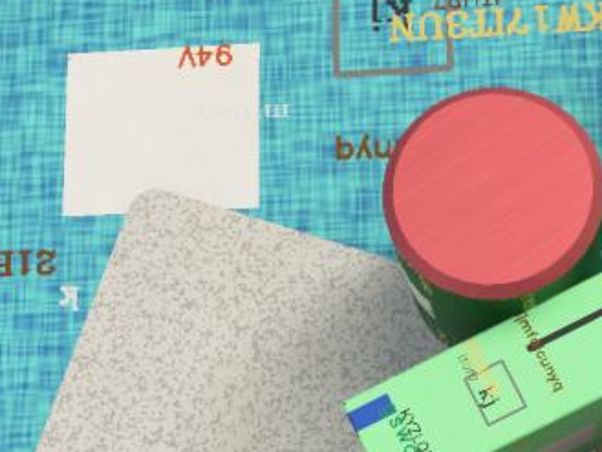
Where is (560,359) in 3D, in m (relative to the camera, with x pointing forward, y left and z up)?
(0.673, -0.086, -0.044)

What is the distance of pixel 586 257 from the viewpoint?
0.67 metres

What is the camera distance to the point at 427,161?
0.68m

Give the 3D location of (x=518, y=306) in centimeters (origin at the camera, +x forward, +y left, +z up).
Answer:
(67.7, -7.3, -2.7)

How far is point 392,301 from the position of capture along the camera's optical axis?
780 mm

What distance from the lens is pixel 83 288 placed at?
80.2 centimetres

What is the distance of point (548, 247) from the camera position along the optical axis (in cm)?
66.3

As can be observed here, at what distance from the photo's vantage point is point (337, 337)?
2.556 feet

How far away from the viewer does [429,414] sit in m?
0.67

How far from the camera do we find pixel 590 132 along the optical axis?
0.79 m

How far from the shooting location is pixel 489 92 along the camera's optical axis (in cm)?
68.3
